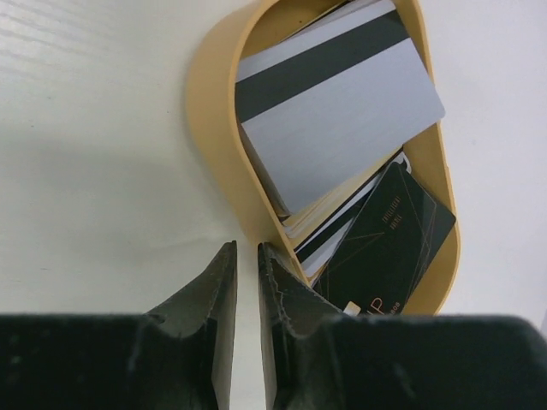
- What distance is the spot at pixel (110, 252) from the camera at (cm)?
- 14.0 centimeters
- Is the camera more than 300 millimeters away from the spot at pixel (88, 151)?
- No
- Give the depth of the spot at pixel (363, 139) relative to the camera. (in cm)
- 14.1 centimeters
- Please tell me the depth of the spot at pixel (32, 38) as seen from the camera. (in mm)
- 111 millimeters
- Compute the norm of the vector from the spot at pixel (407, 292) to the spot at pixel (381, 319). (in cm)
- 17.1 centimeters
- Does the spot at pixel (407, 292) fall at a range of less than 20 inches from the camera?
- Yes
